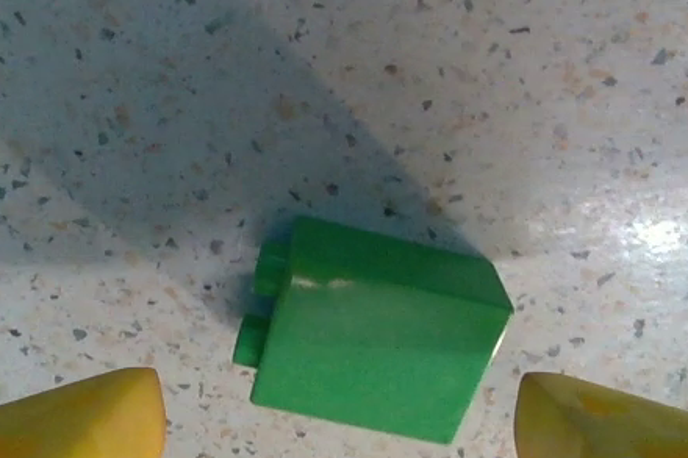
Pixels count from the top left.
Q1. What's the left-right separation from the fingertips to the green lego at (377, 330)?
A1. 0.6 centimetres right.

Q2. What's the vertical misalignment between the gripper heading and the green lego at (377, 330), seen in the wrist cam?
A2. 0.4 centimetres up.

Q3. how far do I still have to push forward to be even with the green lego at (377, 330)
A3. 1.2 centimetres.

